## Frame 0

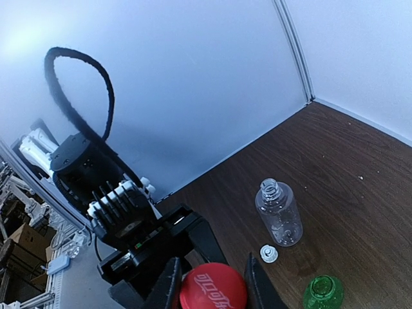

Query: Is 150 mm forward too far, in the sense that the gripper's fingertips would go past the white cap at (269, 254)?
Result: No
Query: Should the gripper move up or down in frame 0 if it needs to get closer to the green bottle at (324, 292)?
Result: down
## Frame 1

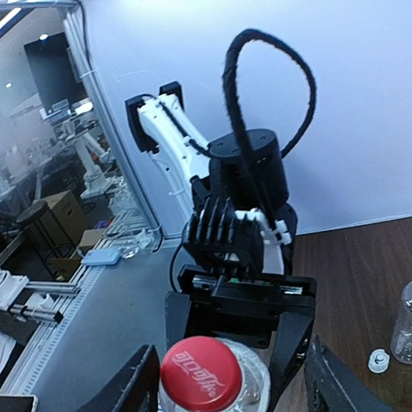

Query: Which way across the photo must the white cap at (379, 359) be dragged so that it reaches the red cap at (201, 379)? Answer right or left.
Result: left
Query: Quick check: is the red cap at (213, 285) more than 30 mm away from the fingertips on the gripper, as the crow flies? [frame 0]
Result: No
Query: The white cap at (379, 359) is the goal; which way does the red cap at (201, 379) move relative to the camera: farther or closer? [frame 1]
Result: farther
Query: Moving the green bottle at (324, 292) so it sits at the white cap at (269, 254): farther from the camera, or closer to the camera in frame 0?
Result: farther
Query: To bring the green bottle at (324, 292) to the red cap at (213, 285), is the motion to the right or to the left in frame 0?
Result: left
